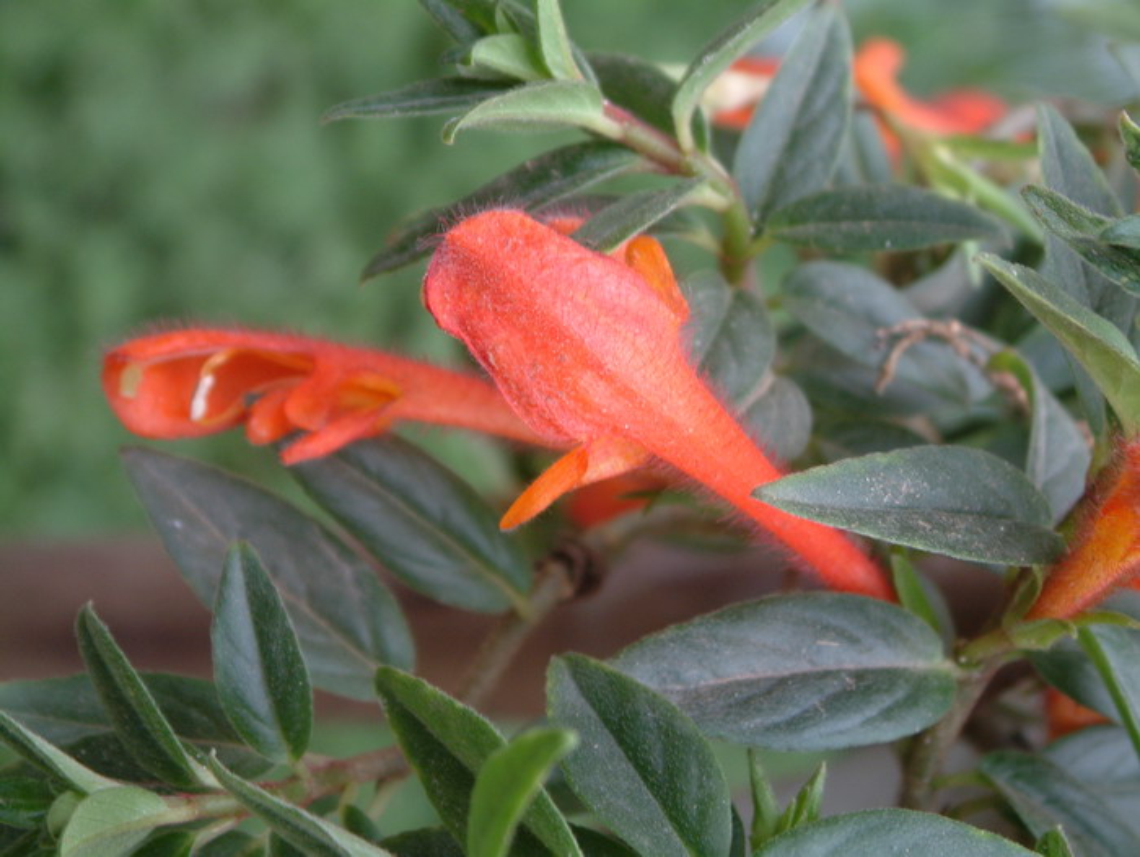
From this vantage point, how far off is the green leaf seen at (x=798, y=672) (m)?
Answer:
It's roughly 0.170 meters from the lens.
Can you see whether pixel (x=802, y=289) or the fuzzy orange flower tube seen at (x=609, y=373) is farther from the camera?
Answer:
The farther one is pixel (x=802, y=289).
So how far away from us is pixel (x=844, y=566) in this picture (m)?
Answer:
Around 0.182 meters.
